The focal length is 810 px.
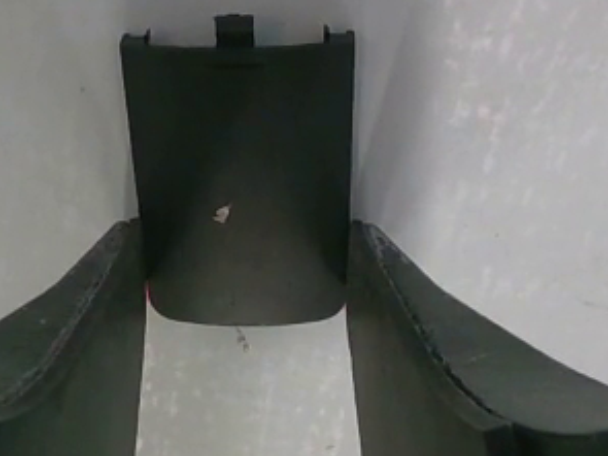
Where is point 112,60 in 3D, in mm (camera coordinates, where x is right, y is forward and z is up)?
(-32, 131, 28)

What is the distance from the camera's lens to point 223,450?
0.598 feet

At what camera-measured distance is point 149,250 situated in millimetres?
146

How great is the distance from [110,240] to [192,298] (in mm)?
26

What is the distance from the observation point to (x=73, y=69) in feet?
0.43

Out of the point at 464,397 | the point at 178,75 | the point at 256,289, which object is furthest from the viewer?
the point at 256,289

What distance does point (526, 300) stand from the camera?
15.9 centimetres

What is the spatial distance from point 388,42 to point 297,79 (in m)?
0.02

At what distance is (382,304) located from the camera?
10.7 centimetres

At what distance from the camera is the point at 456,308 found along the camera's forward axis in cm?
10.3

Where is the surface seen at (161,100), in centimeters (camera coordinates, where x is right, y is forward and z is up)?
(-2.3, 13.0, 2.1)

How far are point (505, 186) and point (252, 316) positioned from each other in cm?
5.2

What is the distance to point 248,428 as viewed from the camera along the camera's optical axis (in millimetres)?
179

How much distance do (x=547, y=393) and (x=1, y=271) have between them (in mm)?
114

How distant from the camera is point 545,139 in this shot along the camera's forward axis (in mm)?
140

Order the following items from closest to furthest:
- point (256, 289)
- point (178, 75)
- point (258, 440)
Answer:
point (178, 75), point (256, 289), point (258, 440)

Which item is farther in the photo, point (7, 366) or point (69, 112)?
point (69, 112)

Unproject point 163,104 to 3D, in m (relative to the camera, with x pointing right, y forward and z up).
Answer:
(-0.023, 0.130, 0.020)

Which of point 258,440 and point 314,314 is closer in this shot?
point 314,314

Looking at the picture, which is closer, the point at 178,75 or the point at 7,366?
the point at 7,366

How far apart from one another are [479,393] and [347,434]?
0.353ft

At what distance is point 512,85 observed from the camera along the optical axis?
0.14 meters

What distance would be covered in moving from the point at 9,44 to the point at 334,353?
0.285ft
